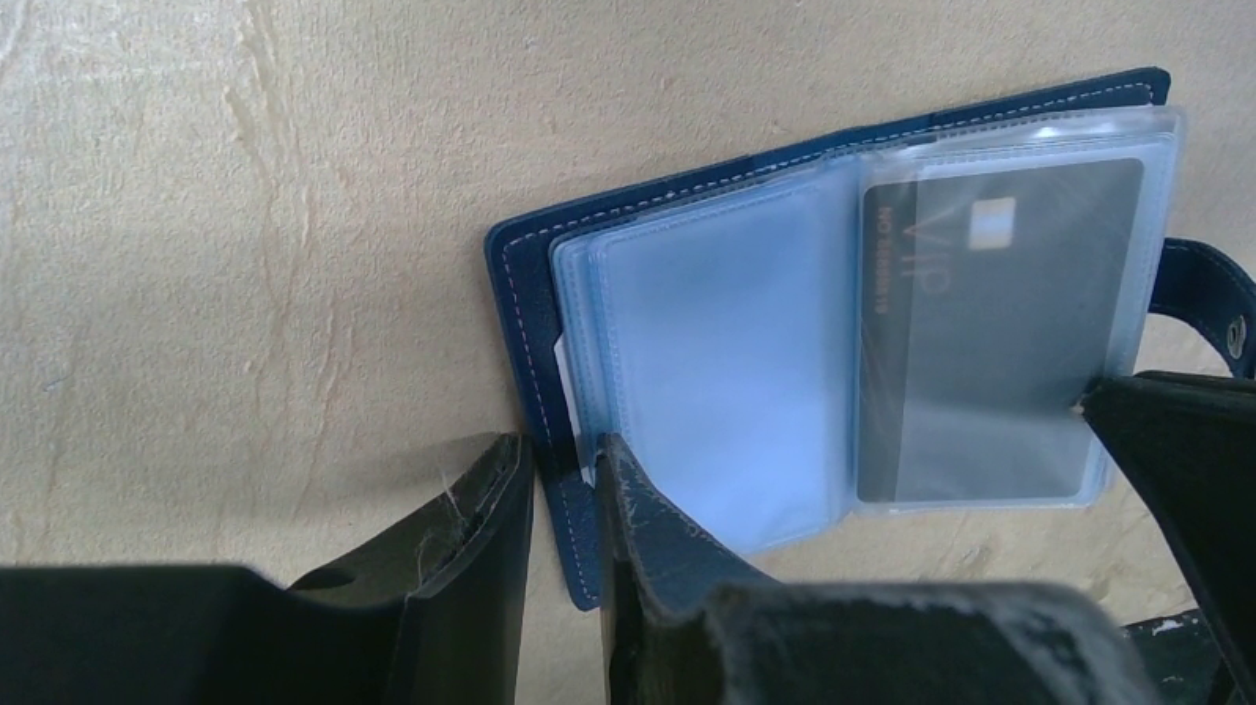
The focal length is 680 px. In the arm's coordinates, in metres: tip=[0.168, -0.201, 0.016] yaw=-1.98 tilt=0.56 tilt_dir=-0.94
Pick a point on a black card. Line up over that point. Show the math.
Black card: at (993, 247)
Going straight down, the gripper lands at: (561, 444)
Error right in the picture ≈ 0.088 m
Error up in the picture ≈ 0.044 m
Picture right, in the arm's axes = (cos(yaw), sin(yaw)) = (cos(-1.98), sin(-1.98)) = (-0.398, -0.917)
Picture up, in the arm's axes = (-sin(yaw), cos(yaw)) = (0.917, -0.398)
Move = error right × picture right + error up × picture up = 0.088 × (-0.398, -0.917) + 0.044 × (0.917, -0.398) = (0.005, -0.098) m
Target = tip + move = (0.168, -0.201) + (0.005, -0.098) = (0.173, -0.299) m
Length of the move = √(0.005² + (-0.098)²) = 0.098 m
Lined up already (within 0.02 m)? 0.098 ≥ 0.02, so no
